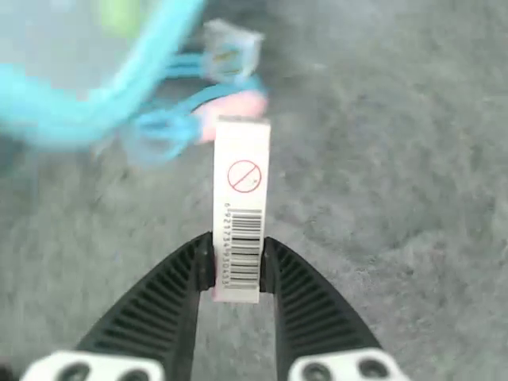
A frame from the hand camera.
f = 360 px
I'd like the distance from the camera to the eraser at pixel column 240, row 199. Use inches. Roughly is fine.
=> 5 in.
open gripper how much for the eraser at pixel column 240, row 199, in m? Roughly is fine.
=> 0.02 m.
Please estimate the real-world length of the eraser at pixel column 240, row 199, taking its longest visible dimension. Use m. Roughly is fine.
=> 0.07 m.
